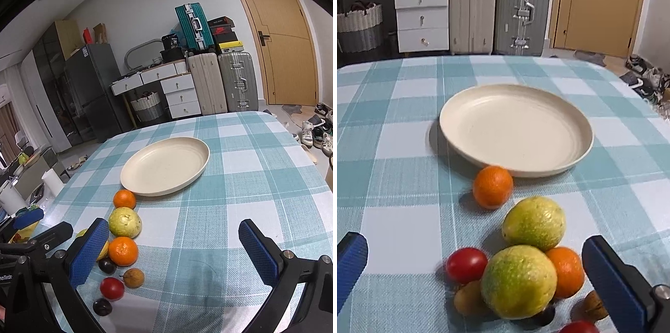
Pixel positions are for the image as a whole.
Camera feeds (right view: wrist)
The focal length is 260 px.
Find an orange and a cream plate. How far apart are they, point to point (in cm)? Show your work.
Orange: pixel (492, 186), depth ≈ 26.8 cm
Cream plate: pixel (515, 128), depth ≈ 40.5 cm
Difference in the image plane ≈ 9.0 cm
Depth difference = 40.5 - 26.8 = 13.7 cm
Distance = √(difference in the image plane² + depth difference²) = √(9.0² + 13.7²) = 16.4 cm
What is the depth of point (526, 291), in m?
0.160
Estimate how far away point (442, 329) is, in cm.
18.9
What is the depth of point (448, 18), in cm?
177.5
